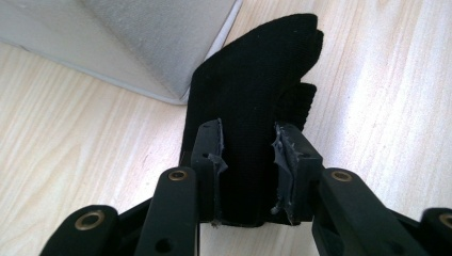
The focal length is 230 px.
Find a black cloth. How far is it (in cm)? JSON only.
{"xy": [248, 92], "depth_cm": 10.2}
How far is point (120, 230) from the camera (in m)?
0.06
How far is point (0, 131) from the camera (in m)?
0.20
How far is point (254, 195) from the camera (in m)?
0.10
